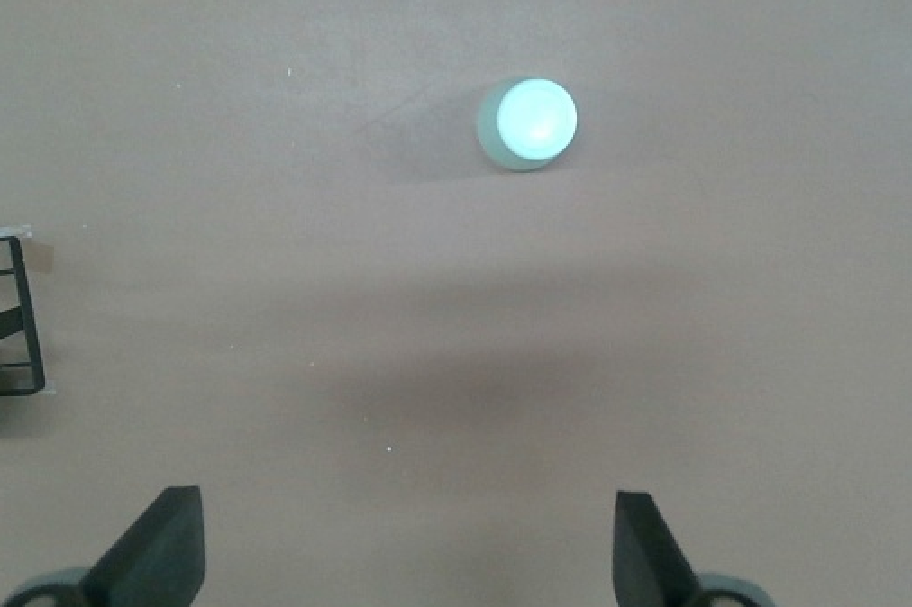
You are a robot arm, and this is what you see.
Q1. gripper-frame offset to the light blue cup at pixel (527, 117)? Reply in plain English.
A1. 5.9 cm right, 11.7 cm up and 33.4 cm forward from the fingertips.

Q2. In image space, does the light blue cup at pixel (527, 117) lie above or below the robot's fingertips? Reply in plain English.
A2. In the picture, the light blue cup at pixel (527, 117) is above the robot's fingertips.

